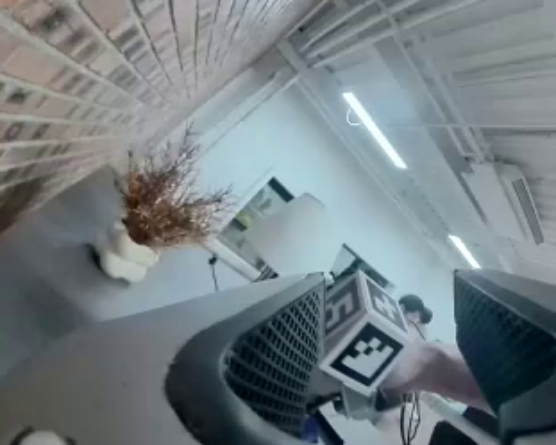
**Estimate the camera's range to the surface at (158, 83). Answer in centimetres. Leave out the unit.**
88

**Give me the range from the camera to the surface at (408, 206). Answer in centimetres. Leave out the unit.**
385

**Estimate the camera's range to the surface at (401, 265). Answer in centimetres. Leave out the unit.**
453

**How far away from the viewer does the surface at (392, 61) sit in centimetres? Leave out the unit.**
198

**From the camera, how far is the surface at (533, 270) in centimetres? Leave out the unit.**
327

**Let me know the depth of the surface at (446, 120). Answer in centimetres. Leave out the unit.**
200

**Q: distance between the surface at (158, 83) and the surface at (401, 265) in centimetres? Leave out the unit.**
461

